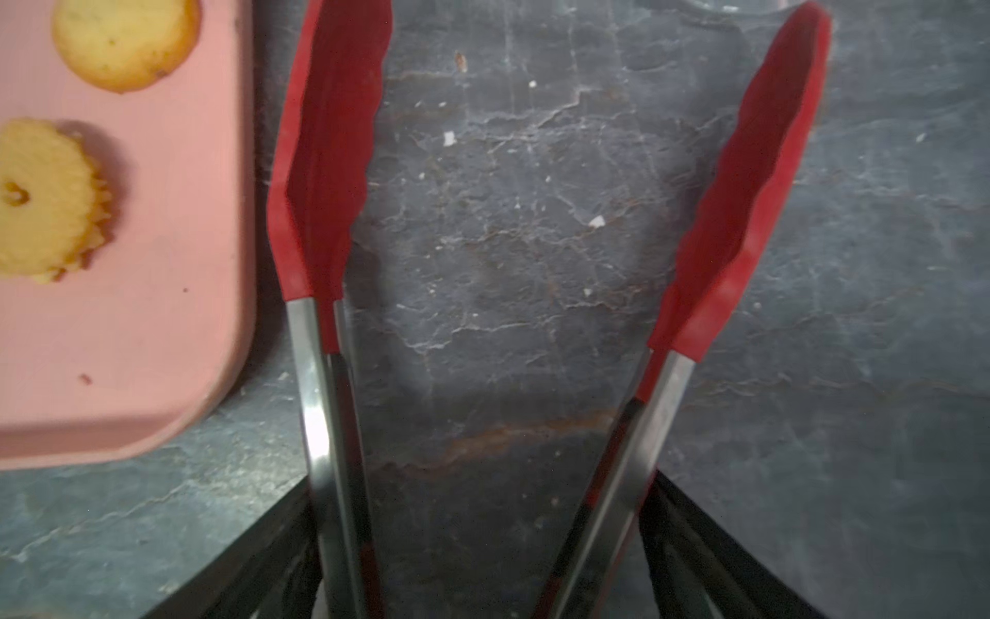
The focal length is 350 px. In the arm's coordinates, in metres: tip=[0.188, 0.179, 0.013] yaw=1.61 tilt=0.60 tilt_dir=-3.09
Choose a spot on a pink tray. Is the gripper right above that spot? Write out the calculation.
Pink tray: pixel (125, 342)
Spot straight below the gripper: (489, 491)
Error right in the image ≈ -0.106 m
Error up in the image ≈ 0.038 m
Image right, in the arm's axes = (cos(yaw), sin(yaw)) = (cos(1.61), sin(1.61)) = (-0.039, 0.999)
Image up, in the arm's axes = (-sin(yaw), cos(yaw)) = (-0.999, -0.039)
Move = error right × image right + error up × image up = -0.106 × (-0.039, 0.999) + 0.038 × (-0.999, -0.039) = (-0.034, -0.107) m
Target = tip + move = (0.188, 0.179) + (-0.034, -0.107) = (0.154, 0.072) m
Length of the move = √((-0.034)² + (-0.107)²) = 0.112 m
Lined up (within 0.02 m)? 0.112 ≥ 0.02, so no
